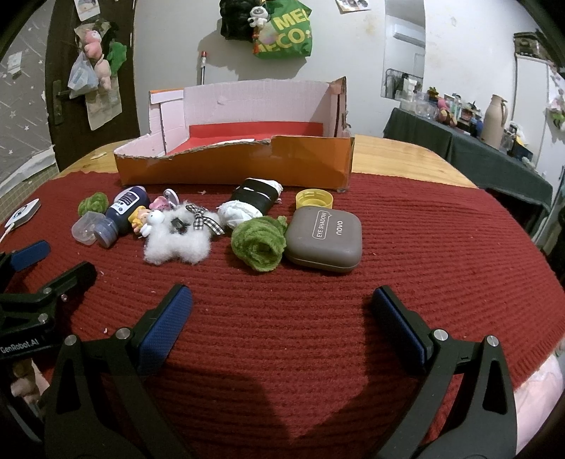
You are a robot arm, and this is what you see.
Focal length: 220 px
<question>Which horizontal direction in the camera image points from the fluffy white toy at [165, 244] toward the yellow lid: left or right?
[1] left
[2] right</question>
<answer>[2] right</answer>
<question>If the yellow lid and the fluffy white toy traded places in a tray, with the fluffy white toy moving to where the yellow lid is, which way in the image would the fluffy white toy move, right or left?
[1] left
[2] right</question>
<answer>[2] right</answer>
